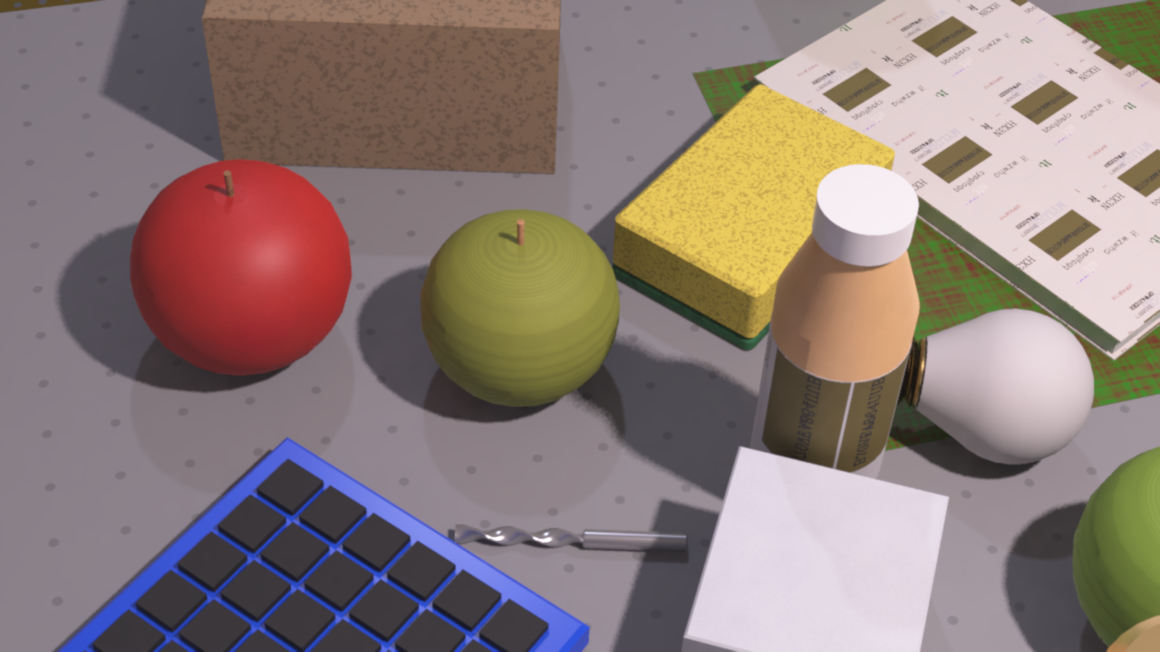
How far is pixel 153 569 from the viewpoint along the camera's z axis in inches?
23.47

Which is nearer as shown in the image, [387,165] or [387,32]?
[387,32]

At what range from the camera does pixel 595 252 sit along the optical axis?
0.641m

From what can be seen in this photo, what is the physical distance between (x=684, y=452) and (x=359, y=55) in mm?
199

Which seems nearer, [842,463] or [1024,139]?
[842,463]

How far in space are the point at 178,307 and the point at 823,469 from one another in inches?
8.89

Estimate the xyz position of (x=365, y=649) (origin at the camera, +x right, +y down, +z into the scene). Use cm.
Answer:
(-6.8, 10.2, 57.5)

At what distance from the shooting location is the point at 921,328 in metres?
0.696

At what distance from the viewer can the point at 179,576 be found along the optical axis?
23.27 inches

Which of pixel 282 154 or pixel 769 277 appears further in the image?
pixel 282 154

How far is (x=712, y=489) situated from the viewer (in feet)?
2.107

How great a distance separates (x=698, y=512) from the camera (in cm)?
63.5

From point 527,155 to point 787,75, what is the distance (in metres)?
0.121

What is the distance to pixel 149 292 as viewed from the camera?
0.631 meters

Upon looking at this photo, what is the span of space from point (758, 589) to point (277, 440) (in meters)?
0.192

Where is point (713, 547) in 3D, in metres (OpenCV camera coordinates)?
(0.042, 0.069, 0.567)

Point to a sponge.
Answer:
(735, 212)

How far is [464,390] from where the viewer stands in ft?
2.195
